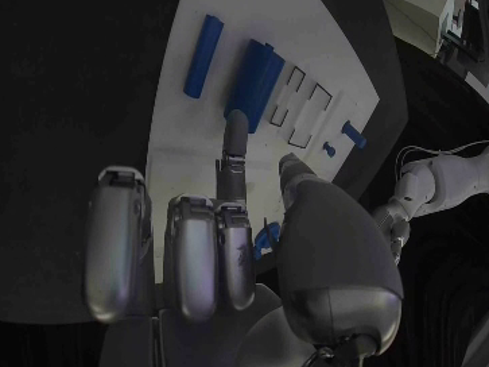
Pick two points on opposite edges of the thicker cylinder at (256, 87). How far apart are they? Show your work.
Physical size ≈ 3.0 cm
Opposite edges: (234, 78), (269, 93)
Apparent size = √((269 − 234)² + (93 − 78)²) = 38 px
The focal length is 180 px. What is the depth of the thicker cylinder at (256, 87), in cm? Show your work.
Distance from the camera = focal length × physical size / apparent size = 180 × 3.0 / 38 = 14.2 cm
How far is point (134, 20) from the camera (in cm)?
9.1
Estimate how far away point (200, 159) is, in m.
0.179
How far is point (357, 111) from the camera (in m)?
0.295
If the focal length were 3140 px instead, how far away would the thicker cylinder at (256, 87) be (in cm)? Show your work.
Distance from the camera = focal length × physical size / apparent size = 3140 × 3.0 / 38 = 247.9 cm
